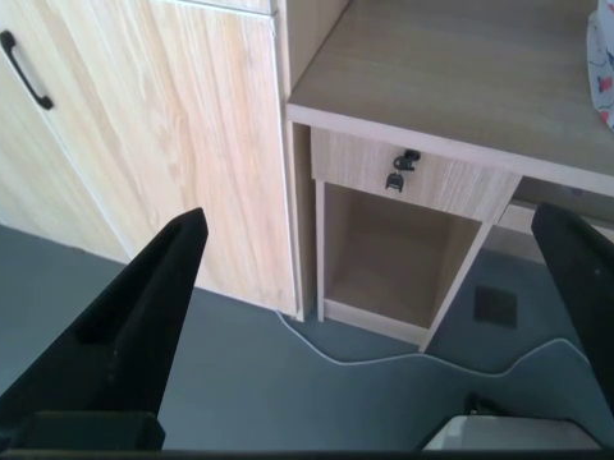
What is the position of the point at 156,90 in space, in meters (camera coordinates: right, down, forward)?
(-0.217, -0.203, 0.625)

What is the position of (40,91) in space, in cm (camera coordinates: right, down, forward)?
(-43.5, -22.7, 71.2)

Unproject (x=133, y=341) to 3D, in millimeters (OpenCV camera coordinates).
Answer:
(-36, 23, 89)

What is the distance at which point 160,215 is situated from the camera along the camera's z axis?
88.9 cm

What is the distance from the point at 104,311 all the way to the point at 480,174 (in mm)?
561

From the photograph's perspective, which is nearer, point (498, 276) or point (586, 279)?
point (586, 279)

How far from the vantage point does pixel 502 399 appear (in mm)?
1017

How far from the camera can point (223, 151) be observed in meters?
0.680

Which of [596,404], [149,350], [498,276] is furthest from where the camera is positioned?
[498,276]

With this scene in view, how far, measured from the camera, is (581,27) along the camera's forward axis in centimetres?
71.1

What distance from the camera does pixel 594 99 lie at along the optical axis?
1.915 feet

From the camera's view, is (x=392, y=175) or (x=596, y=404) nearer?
(x=392, y=175)

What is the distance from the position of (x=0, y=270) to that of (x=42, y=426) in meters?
1.500

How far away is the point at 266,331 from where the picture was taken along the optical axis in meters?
1.146

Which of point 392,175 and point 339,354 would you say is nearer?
point 392,175

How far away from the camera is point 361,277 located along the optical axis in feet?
3.522

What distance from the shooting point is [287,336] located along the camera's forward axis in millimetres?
1136

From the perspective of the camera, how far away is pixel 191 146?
27.33 inches

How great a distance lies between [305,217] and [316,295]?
37.4cm

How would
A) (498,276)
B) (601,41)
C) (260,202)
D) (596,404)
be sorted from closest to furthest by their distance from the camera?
(601,41), (260,202), (596,404), (498,276)

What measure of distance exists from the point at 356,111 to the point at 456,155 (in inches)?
5.62

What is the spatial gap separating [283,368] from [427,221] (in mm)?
564

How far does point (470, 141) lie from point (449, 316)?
0.741m
